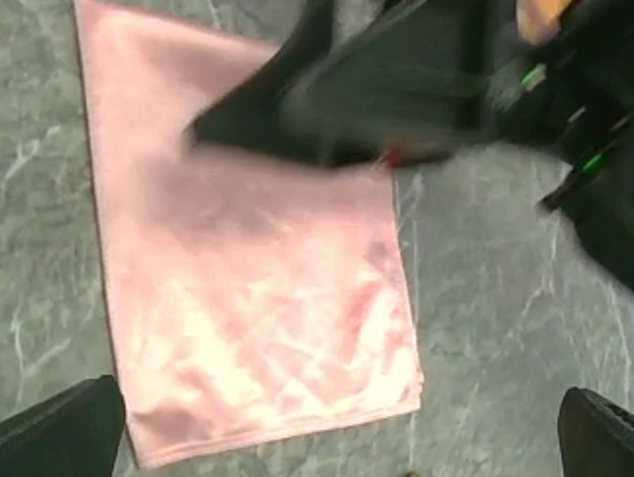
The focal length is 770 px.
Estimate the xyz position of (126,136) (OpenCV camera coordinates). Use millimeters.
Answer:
(-102, -54, 427)

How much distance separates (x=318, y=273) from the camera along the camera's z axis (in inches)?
20.06

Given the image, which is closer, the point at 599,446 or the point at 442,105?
the point at 599,446

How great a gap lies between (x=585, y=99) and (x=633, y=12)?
47mm

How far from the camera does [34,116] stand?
39.2 cm

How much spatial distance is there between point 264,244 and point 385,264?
4.55 inches

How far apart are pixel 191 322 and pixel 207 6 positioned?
19.8cm

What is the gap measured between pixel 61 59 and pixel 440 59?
212 millimetres

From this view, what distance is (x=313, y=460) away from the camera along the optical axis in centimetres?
47.3

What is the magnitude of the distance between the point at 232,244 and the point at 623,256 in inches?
8.70

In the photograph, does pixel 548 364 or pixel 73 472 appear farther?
pixel 548 364

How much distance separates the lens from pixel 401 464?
53.2 centimetres

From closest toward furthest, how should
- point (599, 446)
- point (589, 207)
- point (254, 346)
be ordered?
1. point (599, 446)
2. point (589, 207)
3. point (254, 346)

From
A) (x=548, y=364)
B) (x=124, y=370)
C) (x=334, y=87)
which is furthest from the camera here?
(x=548, y=364)

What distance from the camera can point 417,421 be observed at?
0.55 metres

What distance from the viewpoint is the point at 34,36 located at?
0.40m

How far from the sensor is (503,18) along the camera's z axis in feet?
0.96

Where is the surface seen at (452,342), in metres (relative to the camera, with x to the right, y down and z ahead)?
(0.108, 0.083, 0.604)

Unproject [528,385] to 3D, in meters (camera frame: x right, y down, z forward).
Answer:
(0.192, 0.133, 0.676)

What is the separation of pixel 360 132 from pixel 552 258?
520 millimetres

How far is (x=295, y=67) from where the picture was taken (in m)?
0.38

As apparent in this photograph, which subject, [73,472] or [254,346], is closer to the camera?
[73,472]

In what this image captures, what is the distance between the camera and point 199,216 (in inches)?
17.70
